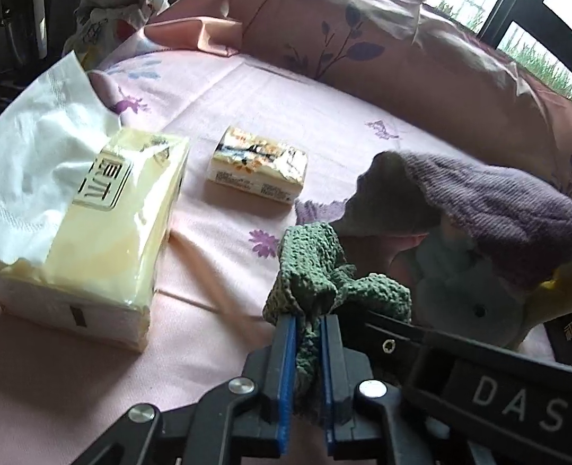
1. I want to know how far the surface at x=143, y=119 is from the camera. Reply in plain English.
The surface at x=143, y=119 sits about 0.261 m away.
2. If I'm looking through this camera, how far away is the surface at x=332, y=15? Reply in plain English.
Close to 0.474 m.
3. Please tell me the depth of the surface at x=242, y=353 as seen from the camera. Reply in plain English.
0.162 m.
